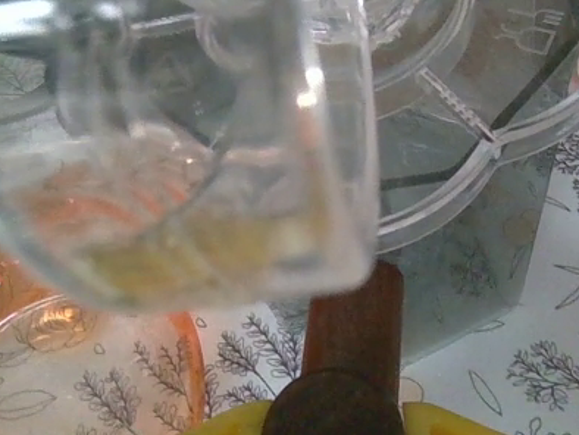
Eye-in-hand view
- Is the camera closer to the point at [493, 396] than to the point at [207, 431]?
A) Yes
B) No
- B
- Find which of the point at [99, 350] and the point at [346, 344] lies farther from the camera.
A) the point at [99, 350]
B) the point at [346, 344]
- A
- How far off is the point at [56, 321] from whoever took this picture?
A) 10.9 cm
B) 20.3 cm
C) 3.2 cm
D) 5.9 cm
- B
